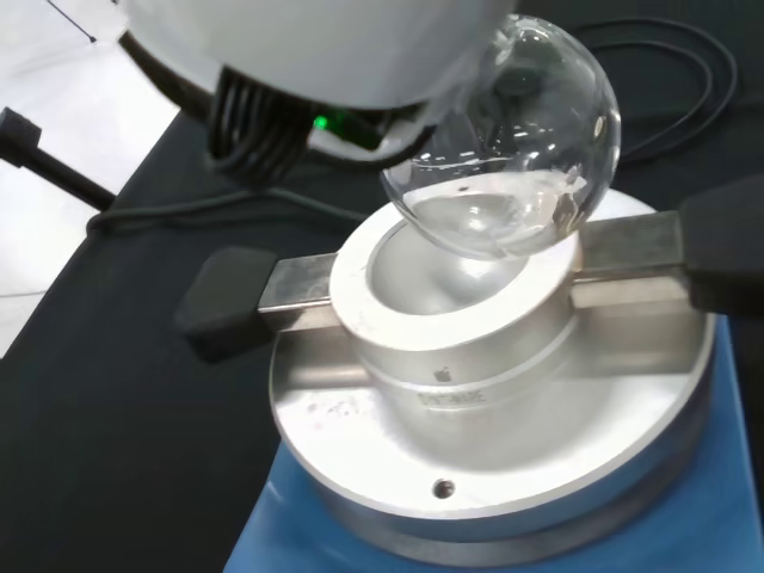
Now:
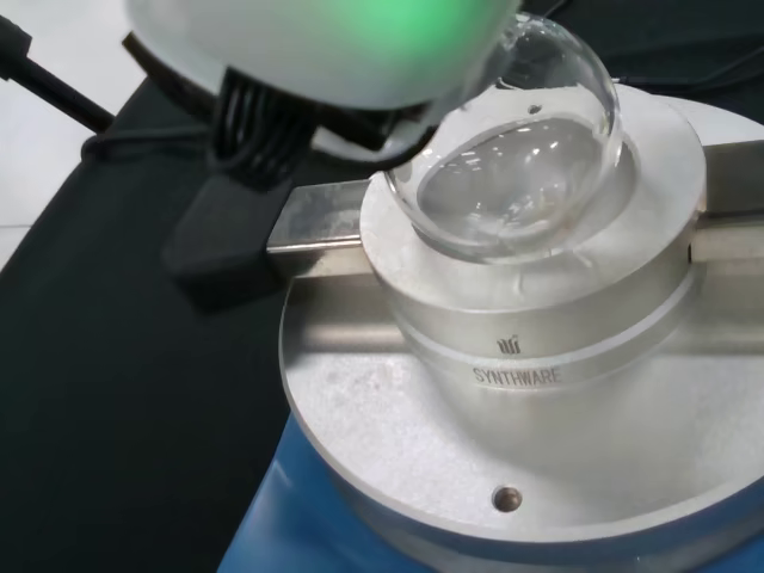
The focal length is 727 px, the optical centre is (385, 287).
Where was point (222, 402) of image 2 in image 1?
[221, 445]
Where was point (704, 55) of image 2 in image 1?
[629, 131]
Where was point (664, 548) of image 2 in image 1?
[561, 521]
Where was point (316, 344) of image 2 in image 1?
[299, 383]
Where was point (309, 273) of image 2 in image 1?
[292, 328]
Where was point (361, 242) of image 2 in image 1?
[330, 302]
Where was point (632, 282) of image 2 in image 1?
[527, 323]
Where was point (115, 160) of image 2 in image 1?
[117, 235]
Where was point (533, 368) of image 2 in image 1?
[462, 391]
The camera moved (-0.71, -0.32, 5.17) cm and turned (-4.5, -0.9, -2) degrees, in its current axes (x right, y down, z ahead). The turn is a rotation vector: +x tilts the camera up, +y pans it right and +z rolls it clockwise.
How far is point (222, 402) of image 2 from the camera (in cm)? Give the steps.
Match in image 1: (221, 445)
Lens distortion: small
Corrected for the turn = (221, 445) rotated by (4.5, 0.9, 2) degrees = (231, 380)
Parallax in y = 380 − 402 = -22 px
Pixels from centre = 380 − 287 = 93 px
Depth = (focal length × move down − pixels from centre × move ahead) ÷ parallax = (727 × (-0.32) − 93 × 5.17) ÷ (-22) = (-232.64 − 480.81) ÷ (-22) = -713.45 ÷ (-22) = 32.4 cm
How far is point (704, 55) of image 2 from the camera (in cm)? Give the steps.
Match in image 1: (629, 131)
Lens distortion: small
Corrected for the turn = (629, 131) rotated by (4.5, 0.9, 2) degrees = (653, 78)
Parallax in x = 653 − 704 = -51 px
Pixels from centre = 653 − 385 = 268 px
Depth = (focal length × move right − pixels from centre × move ahead) ÷ parallax = (727 × (-0.71) − 268 × 5.17) ÷ (-51) = (-516.17 − 1385.56) ÷ (-51) = -1901.73 ÷ (-51) = 37.3 cm
